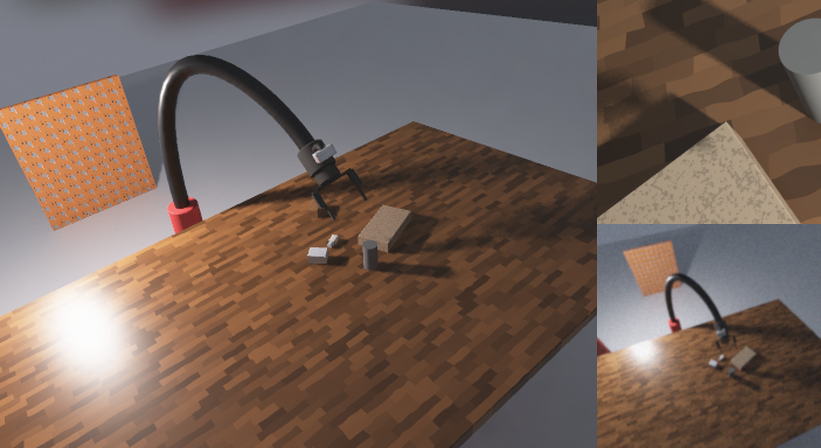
Input: How much is the distance from pixel (723, 75) to the cylinder seen at (819, 69)? Answer in centimeters.
Output: Between pixel (723, 75) and the cylinder seen at (819, 69), the distance is 11.0 cm.
Input: Which is closer to the camera if you compare pixel (663, 93) and the cylinder seen at (819, 69)?
Output: Between pixel (663, 93) and the cylinder seen at (819, 69), the one that comes first in depth is the cylinder seen at (819, 69).
Input: Has pixel (723, 75) got more than 46 cm of space between it and the camera?
Output: No.
Input: Work out how far pixel (698, 53) is from the camera's viewpoint. Answer in centimeters.
Output: Seen from the camera, pixel (698, 53) lies at a depth of 31.6 cm.
Input: Give me the range from the camera to pixel (806, 94). Answer in centimeters.
Output: Measured from the camera, pixel (806, 94) is 22.1 cm away.
Input: Is pixel (787, 116) or is pixel (635, 51) the farther one from the camera?
Output: Between pixel (787, 116) and pixel (635, 51), the greater distance from the camera belongs to pixel (635, 51).
